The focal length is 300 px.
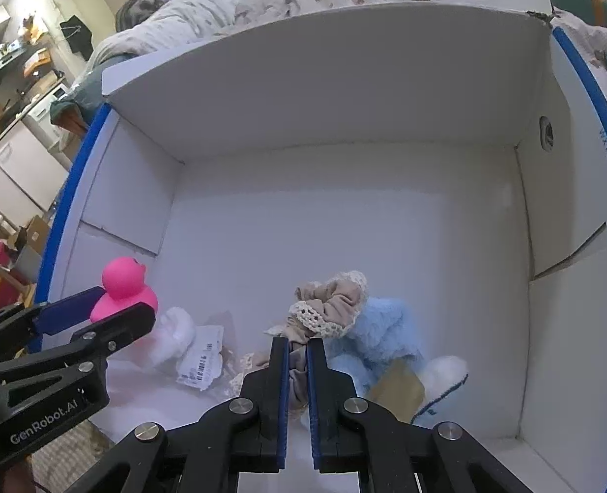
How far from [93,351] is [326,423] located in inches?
4.17

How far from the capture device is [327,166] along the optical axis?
0.788 ft

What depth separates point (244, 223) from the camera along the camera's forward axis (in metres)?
0.250

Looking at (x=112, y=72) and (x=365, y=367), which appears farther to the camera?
(x=112, y=72)

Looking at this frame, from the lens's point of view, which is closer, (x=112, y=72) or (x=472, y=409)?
(x=472, y=409)

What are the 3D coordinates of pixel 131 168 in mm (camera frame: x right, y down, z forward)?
(-157, -75, 240)

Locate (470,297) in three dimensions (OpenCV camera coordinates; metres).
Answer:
(0.108, 0.031, 0.171)

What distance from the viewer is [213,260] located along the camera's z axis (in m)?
0.249

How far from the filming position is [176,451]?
5.8 cm

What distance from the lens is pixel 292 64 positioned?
0.171 m

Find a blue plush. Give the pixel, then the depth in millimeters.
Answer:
(387, 331), 144 millimeters

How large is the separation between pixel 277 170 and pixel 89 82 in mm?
473

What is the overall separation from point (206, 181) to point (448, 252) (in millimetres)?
225

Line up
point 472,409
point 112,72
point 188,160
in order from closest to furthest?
1. point 472,409
2. point 112,72
3. point 188,160

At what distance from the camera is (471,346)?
16.1 centimetres

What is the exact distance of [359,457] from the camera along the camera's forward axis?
6.0cm

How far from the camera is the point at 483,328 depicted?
16.2cm

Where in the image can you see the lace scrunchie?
(329, 301)

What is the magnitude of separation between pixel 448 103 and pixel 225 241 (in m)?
0.205

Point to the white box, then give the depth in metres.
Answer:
(348,245), 0.212 metres
